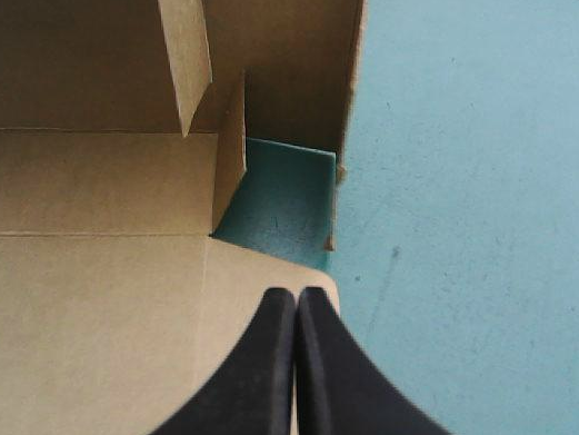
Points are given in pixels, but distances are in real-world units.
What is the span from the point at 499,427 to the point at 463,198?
17.1 centimetres

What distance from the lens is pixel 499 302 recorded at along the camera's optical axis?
412 mm

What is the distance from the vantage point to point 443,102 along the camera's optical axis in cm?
49.6

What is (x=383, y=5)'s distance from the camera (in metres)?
0.551

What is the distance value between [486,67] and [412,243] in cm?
20.6

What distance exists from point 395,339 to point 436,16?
13.20 inches

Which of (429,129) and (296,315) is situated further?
(429,129)

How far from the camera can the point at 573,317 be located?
1.345 ft

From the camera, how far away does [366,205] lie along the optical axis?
0.443 m

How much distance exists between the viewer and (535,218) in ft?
1.462

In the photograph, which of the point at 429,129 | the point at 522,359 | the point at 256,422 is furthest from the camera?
the point at 429,129

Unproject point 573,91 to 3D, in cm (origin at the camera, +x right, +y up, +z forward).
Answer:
(26.4, 11.7, 51.0)

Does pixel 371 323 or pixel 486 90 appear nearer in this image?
pixel 371 323

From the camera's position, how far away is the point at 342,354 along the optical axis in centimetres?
9.1

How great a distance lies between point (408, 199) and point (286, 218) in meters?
0.102

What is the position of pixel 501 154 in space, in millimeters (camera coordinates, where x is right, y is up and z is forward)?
(182, 55, 473)

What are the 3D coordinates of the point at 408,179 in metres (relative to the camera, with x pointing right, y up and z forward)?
(0.099, 0.032, 0.457)

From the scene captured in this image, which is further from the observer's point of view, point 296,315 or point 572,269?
point 572,269

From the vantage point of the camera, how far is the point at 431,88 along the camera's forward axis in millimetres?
503

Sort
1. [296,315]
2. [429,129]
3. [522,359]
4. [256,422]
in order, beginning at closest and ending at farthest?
[256,422] → [296,315] → [522,359] → [429,129]

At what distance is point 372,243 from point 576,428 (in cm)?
18.0

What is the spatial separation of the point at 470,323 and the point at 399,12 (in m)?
0.318

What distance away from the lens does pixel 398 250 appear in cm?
42.6
